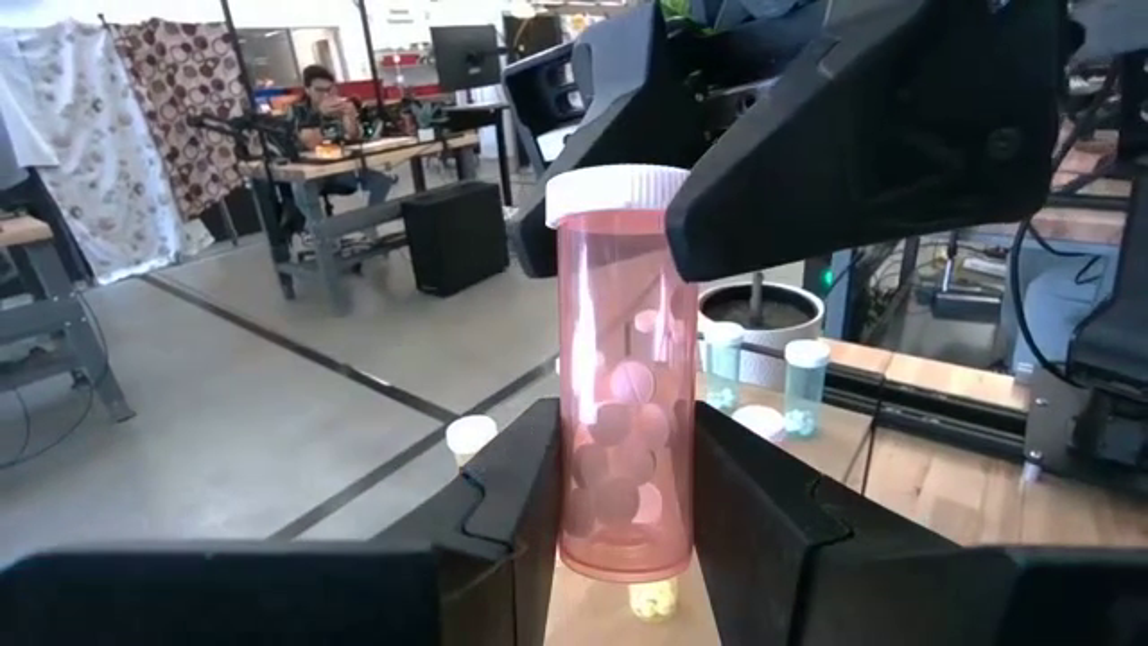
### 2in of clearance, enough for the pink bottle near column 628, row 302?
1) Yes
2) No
1

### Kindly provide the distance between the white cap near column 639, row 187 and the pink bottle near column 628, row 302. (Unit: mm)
18mm

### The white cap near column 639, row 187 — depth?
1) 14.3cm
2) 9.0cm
2

